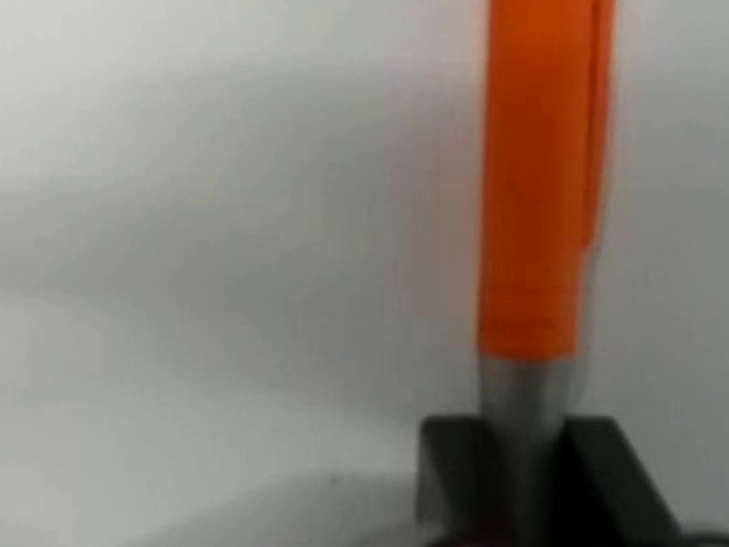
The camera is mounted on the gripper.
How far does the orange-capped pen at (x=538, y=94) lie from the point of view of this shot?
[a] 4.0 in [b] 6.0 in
b
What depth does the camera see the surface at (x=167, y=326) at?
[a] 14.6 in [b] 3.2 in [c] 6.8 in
c
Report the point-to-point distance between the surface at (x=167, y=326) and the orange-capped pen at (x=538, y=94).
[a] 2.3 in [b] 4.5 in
a
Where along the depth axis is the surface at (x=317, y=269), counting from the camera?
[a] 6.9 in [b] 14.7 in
a
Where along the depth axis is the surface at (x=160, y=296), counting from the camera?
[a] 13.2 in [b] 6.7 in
b
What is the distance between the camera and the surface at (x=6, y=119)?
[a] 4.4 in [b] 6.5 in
b
